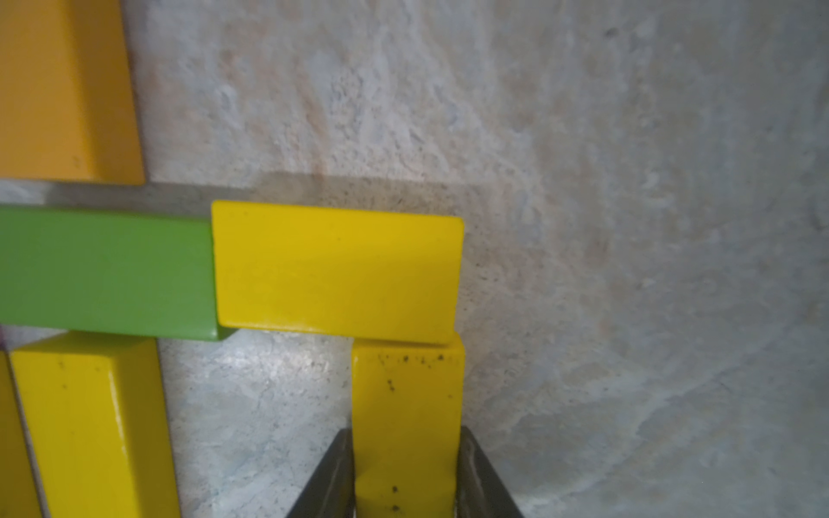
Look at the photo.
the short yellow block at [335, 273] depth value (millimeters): 71
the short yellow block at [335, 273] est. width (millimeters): 30
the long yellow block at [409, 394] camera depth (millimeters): 78
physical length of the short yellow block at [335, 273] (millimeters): 60
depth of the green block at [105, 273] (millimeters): 74
